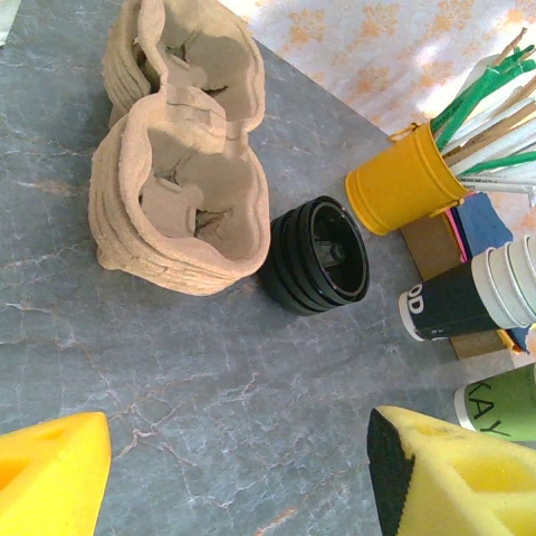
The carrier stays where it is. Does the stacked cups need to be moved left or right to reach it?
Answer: left
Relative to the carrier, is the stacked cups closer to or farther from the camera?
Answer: farther
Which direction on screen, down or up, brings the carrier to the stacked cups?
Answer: down
